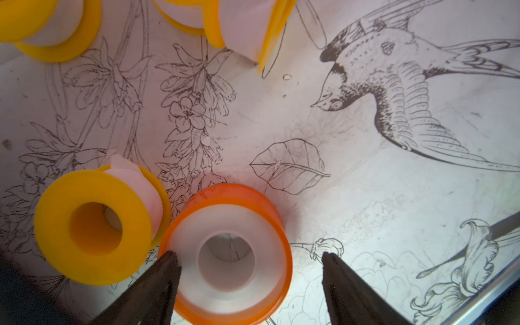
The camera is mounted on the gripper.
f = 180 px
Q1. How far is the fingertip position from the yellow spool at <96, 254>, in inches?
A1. 3.2

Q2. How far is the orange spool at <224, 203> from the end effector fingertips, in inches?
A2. 1.4

